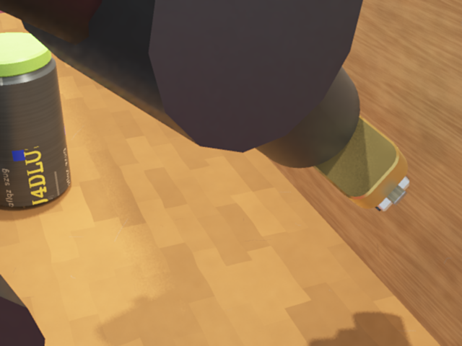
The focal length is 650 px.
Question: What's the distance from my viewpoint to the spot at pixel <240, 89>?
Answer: 20.7 cm.

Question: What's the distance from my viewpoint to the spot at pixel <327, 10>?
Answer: 21.8 cm.

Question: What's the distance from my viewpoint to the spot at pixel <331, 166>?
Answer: 35.1 cm.

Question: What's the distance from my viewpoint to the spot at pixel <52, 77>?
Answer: 60.2 cm.

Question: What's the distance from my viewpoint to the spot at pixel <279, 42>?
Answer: 21.0 cm.

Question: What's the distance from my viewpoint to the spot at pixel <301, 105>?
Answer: 23.0 cm.

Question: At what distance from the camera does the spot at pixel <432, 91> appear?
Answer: 44.5 cm.

